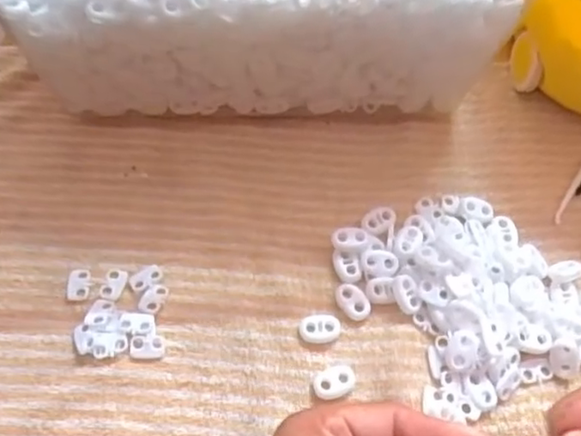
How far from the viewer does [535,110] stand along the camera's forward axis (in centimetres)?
42.1

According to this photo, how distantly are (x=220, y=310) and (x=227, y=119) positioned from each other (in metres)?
0.134

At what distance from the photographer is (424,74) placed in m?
0.359

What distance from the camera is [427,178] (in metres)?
0.389

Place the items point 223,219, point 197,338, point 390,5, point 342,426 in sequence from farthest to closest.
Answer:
1. point 223,219
2. point 197,338
3. point 390,5
4. point 342,426

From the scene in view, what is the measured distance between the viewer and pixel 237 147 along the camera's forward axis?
0.398 m

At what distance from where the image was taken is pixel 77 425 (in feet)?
1.030

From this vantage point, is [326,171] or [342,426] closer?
[342,426]

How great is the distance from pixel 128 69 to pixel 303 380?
0.198m

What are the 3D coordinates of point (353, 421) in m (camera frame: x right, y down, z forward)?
(0.026, 0.086, 0.258)

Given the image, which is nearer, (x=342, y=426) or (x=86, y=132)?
(x=342, y=426)

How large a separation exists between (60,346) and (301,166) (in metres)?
0.176

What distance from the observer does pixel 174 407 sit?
321 mm

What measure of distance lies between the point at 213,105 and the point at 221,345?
14.9 centimetres

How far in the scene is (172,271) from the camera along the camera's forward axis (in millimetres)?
354

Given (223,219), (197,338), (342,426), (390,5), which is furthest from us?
(223,219)

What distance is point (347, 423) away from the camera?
0.257m

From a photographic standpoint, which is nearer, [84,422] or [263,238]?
[84,422]

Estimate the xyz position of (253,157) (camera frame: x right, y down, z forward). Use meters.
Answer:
(-0.024, -0.039, 0.394)

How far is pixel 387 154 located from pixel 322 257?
0.086 metres

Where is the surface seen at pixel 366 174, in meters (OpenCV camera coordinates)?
(0.048, -0.028, 0.389)

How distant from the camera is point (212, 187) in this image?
0.381 m

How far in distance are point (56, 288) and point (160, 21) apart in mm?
160
